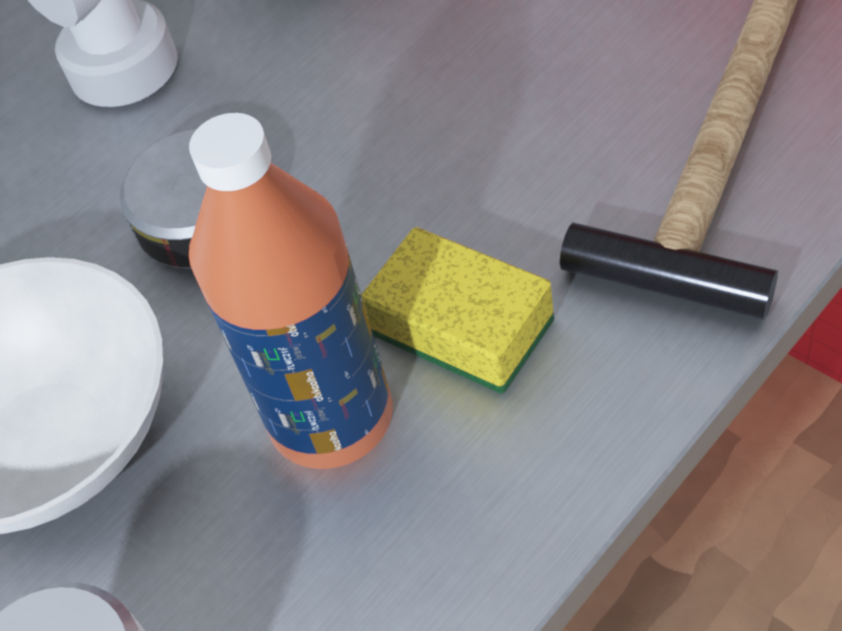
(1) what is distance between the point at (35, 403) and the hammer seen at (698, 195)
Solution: 37.5 centimetres.
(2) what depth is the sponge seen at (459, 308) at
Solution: 65.3 centimetres.
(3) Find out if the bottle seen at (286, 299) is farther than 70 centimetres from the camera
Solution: No.
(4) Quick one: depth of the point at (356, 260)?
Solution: 72.7 centimetres.
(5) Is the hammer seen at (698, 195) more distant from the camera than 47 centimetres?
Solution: Yes.
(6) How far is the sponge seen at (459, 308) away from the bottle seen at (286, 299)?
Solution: 13.9 centimetres.
